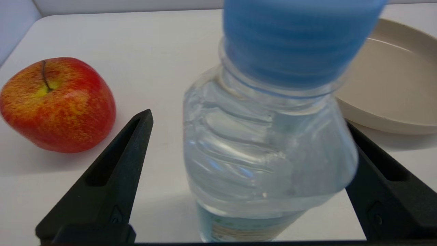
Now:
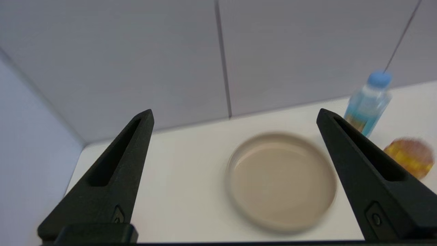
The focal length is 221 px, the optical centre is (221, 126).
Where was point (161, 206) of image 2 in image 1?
[176, 96]
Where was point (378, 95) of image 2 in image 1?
out of view
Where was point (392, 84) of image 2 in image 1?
out of view
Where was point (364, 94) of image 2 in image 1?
out of view
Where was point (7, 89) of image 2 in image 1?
out of view
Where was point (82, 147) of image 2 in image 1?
[35, 14]
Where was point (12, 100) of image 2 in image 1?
out of view
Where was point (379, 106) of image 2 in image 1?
out of view
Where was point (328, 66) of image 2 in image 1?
out of view
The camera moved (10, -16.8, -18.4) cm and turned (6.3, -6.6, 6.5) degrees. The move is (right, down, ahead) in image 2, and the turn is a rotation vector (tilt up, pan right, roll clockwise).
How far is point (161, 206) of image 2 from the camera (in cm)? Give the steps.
Same point in image 1: (176, 96)
Lens distortion: small
With the camera's turn undone = (176, 96) rotated by (-6.3, 6.6, -6.5) degrees = (201, 124)
Shift in y = 124 - 206 = -82 px
Pixels from centre = 124 - 126 = -2 px
Depth = (focal length * move down - pixels from centre * move ahead) / shift = (221 * (-16.8) - (-2) * (-18.4)) / (-82) = (-3712.8 - 36.8) / (-82) = -3749.6 / (-82) = 45.7 cm
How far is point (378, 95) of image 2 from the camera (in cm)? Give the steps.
Same point in image 1: out of view, so can't triangulate
Depth ~ 39.6 cm
